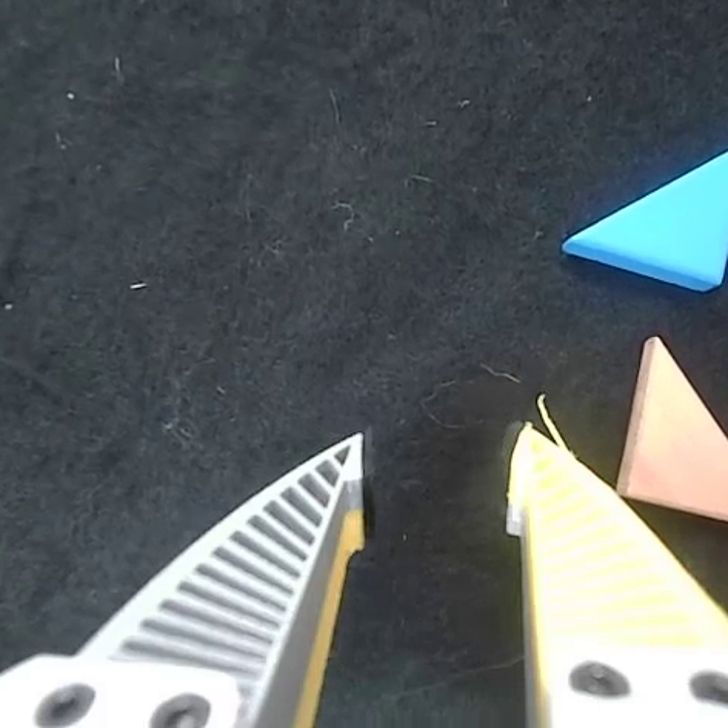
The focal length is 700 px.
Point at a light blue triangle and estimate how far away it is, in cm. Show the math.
Position in the image: (670, 236)
Opposite edges: (653, 191), (707, 289)
Apparent size = √((707 − 653)² + (289 − 191)²) = 112 px
Real size ≈ 2.5 cm
Distance = focal length × real size / apparent size = 700 × 2.5 / 112 = 15.6 cm
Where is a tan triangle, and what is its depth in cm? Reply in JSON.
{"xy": [681, 465], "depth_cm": 15.1}
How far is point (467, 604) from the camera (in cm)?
14.6
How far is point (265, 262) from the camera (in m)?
0.15
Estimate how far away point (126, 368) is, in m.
0.15
